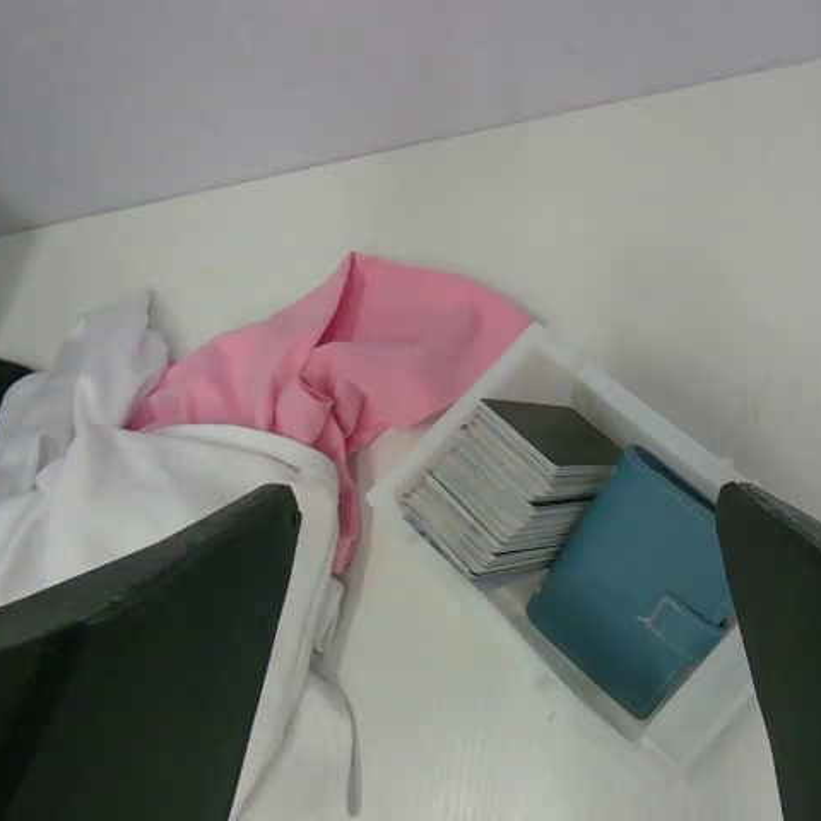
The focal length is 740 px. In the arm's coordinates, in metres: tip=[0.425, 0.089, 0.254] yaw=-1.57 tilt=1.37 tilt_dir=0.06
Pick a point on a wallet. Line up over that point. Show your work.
Wallet: at (628, 606)
Spot straight below the gripper: (654, 654)
Offset right in the image ≈ -0.009 m
Offset up in the image ≈ 0.020 m
Image right, in the arm's axes = (cos(yaw), sin(yaw)) = (cos(-1.57), sin(-1.57)) = (0.001, -1.000)
Image up, in the arm's axes = (-sin(yaw), cos(yaw)) = (1.000, 0.001)
Move = offset right × image right + offset up × image up = -0.009 × (0.001, -1.000) + 0.020 × (1.000, 0.001) = (0.020, 0.009) m
New position = tip + move = (0.425, 0.089) + (0.020, 0.009) = (0.445, 0.098) m
Distance to move = √(0.020² + 0.009²) = 0.022 m
Lined up already (within 0.02 m)? 0.022 ≥ 0.02, so no
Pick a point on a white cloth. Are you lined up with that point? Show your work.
White cloth: at (79, 488)
Spot straight below the gripper: (654, 654)
Offset right in the image ≈ -0.295 m
Offset up in the image ≈ 0.093 m
Image right, in the arm's axes = (cos(yaw), sin(yaw)) = (cos(-1.57), sin(-1.57)) = (0.001, -1.000)
Image up, in the arm's axes = (-sin(yaw), cos(yaw)) = (1.000, 0.001)
Move = offset right × image right + offset up × image up = -0.295 × (0.001, -1.000) + 0.093 × (1.000, 0.001) = (0.093, 0.295) m
New position = tip + move = (0.425, 0.089) + (0.093, 0.295) = (0.518, 0.384) m
Distance to move = √(0.093² + 0.295²) = 0.309 m
Lined up (within 0.02 m)? 0.309 ≥ 0.02, so no
